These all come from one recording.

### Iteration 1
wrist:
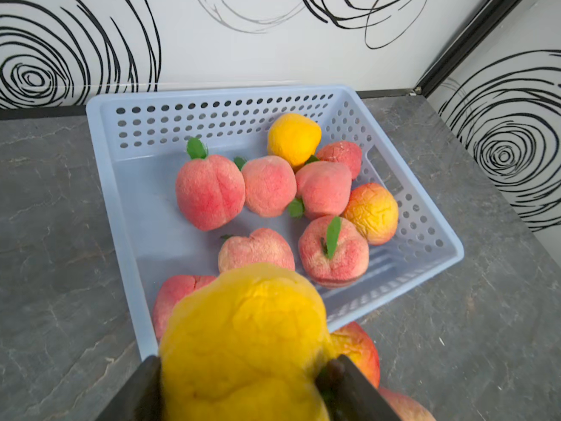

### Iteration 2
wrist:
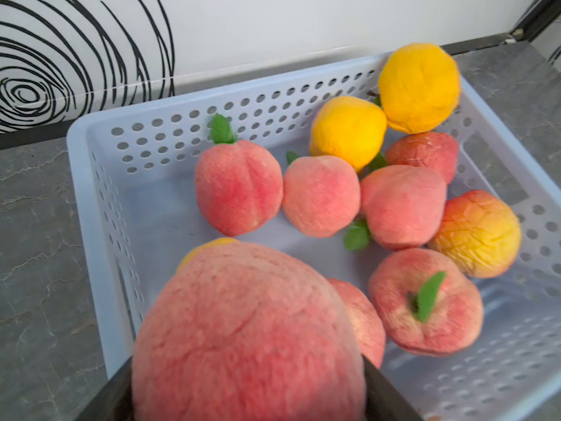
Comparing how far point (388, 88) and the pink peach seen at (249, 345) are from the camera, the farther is point (388, 88).
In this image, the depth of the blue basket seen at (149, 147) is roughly 224 mm.
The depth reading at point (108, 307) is 141 mm.
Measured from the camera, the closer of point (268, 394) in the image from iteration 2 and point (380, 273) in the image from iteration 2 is point (268, 394) in the image from iteration 2.
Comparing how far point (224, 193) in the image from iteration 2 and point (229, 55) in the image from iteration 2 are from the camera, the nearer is point (224, 193) in the image from iteration 2.
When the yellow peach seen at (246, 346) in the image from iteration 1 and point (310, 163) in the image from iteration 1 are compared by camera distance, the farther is point (310, 163) in the image from iteration 1.
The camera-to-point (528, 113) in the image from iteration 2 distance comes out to 440 mm.
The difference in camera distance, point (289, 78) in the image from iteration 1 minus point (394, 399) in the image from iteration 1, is 245 mm.
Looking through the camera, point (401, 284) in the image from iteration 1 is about 287 mm away.
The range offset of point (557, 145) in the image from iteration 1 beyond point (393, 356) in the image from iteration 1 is 237 mm.
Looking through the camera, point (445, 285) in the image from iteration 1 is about 429 mm away.
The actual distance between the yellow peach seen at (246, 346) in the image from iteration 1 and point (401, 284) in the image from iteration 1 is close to 244 mm.
